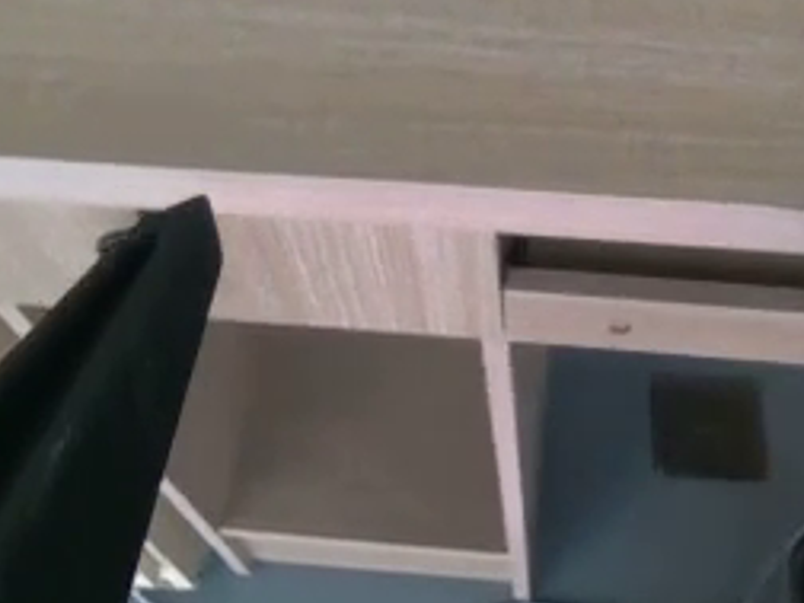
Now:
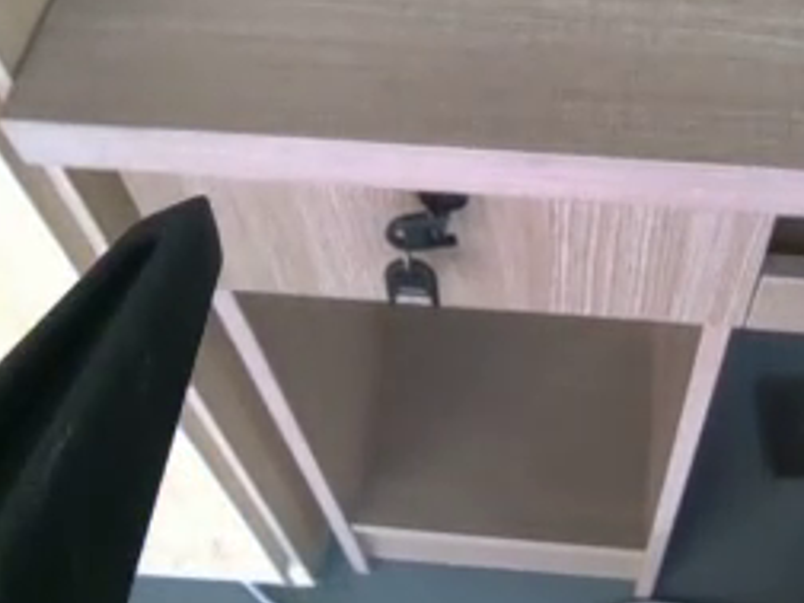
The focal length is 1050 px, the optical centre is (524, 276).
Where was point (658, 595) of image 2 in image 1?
[537, 597]
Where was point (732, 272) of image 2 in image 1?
[472, 287]
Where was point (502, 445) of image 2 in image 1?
[375, 448]
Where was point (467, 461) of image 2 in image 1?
[339, 464]
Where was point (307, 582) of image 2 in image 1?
[186, 585]
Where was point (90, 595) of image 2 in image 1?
on the gripper
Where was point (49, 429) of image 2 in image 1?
on the gripper
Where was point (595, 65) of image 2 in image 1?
[303, 81]
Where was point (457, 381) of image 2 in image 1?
[334, 383]
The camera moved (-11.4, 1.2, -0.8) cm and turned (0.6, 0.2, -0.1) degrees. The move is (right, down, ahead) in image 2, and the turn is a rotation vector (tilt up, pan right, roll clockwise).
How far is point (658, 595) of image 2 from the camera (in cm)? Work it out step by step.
In image 1: (537, 597)
Lens distortion: small
Corrected for the turn = (537, 597) rotated by (-0.6, -0.2, 0.1) degrees = (533, 609)
Parallax in x = 533 − 658 = -125 px
Pixels from centre = 533 − 524 = 9 px
Depth = (focal length × move right − pixels from centre × move ahead) ÷ parallax = (1050 × (-11.4) − 9 × (-0.8)) ÷ (-125) = (-11970 − (-7.2)) ÷ (-125) = -11962.8 ÷ (-125) = 95.7 cm
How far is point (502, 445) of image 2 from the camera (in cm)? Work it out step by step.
In image 1: (375, 448)
Lens distortion: small
Corrected for the turn = (375, 448) rotated by (-0.6, -0.2, 0.1) degrees = (371, 459)
Parallax in x = 371 − 502 = -131 px
Pixels from centre = 371 − 524 = -153 px
Depth = (focal length × move right − pixels from centre × move ahead) ÷ parallax = (1050 × (-11.4) − (-153) × (-0.8)) ÷ (-131) = (-11970 − 122.4) ÷ (-131) = -12092.4 ÷ (-131) = 92.3 cm
